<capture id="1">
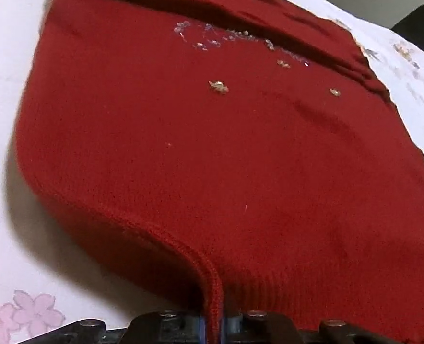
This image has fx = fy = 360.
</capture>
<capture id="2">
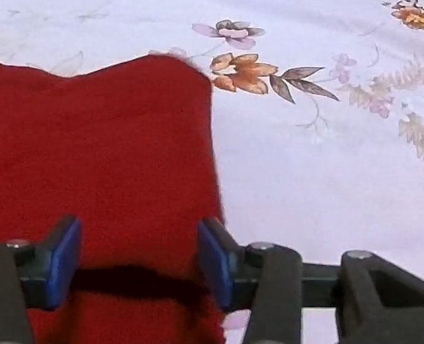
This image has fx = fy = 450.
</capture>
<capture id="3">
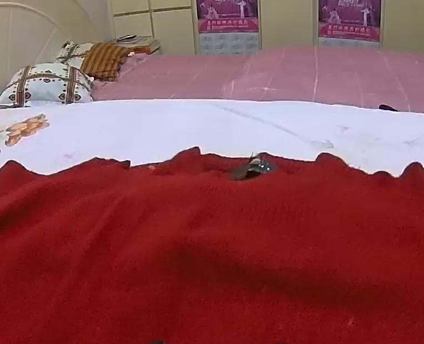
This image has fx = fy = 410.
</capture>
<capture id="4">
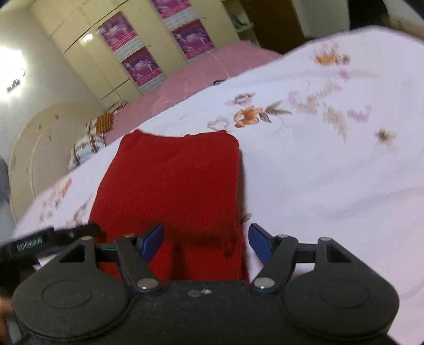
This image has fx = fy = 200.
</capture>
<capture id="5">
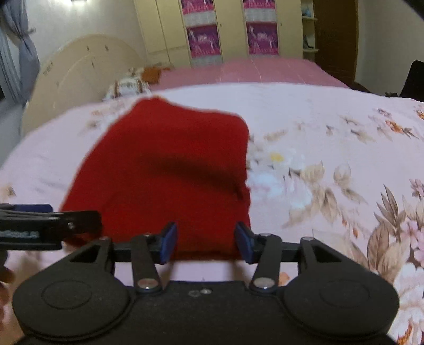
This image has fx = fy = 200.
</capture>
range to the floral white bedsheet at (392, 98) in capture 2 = 0.333 m.
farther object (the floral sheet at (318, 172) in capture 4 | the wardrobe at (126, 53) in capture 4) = The wardrobe.
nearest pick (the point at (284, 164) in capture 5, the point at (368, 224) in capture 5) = The point at (368, 224) in capture 5.
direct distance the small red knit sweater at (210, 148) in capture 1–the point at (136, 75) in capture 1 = 0.077 m.
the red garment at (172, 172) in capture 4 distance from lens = 0.199 m.
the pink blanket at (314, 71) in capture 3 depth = 1.502 m.
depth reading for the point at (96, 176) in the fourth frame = 0.470 m.
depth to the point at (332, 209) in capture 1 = 0.235 m.
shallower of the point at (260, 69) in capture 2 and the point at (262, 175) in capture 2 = The point at (262, 175) in capture 2.
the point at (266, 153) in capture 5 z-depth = 0.283 m.
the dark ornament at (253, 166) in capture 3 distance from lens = 0.342 m.
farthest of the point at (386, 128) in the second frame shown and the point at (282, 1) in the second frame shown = The point at (282, 1) in the second frame shown.
